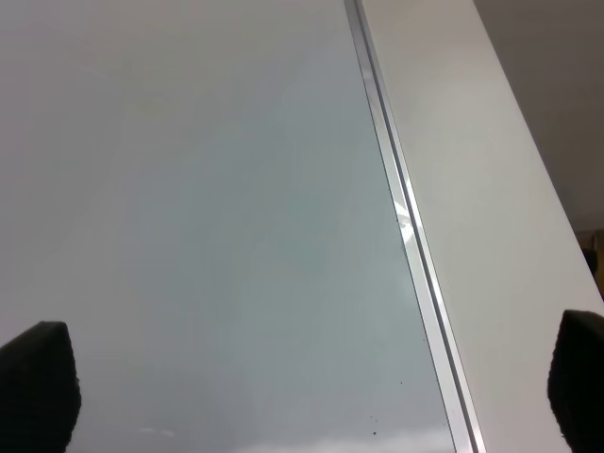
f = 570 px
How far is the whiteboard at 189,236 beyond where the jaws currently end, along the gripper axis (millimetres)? Still 297 millimetres.
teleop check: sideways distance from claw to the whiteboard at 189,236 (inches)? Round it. Close to 3 inches to the left.
